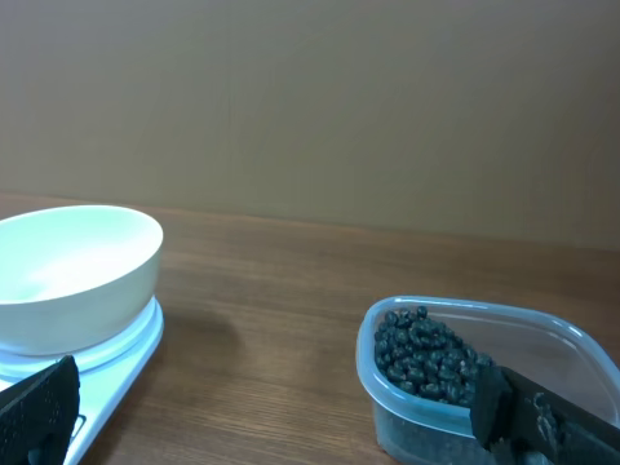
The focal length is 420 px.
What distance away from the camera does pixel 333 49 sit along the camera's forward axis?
21.46 inches

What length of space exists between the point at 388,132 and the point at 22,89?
0.568m

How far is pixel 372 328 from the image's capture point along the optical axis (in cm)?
29.7

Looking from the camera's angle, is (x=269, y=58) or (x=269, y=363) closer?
(x=269, y=363)

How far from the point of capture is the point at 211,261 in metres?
0.518

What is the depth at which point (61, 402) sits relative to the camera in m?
0.084

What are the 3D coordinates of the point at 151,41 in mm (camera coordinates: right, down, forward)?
(-222, -268, 571)

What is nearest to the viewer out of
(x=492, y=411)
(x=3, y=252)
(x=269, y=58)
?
(x=492, y=411)

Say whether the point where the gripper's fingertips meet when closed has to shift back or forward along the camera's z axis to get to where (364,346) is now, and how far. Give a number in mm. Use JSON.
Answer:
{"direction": "forward", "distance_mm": 184}

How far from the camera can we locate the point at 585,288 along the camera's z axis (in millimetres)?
502

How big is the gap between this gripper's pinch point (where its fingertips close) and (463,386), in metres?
0.197

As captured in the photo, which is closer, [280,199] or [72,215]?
[72,215]

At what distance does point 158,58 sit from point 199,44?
0.067m

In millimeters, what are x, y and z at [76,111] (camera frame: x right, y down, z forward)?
(-365, -189, 629)

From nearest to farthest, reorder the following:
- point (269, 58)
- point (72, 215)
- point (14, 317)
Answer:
point (14, 317) < point (72, 215) < point (269, 58)

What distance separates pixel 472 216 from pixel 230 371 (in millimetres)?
417

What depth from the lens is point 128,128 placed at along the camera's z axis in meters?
0.629

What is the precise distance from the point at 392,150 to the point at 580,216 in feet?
0.881

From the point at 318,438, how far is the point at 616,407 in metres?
0.185

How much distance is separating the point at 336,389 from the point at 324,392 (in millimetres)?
10

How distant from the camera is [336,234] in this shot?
606 millimetres

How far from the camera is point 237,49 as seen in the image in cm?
56.1

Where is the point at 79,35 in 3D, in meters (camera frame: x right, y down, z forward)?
(-0.334, -0.286, 0.581)

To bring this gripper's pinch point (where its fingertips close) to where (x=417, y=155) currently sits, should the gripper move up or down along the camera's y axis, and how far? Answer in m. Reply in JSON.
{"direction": "up", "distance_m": 0.140}

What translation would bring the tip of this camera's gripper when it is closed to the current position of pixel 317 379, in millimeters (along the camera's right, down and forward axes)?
(12, 87, 254)

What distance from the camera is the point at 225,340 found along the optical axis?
38.5 centimetres
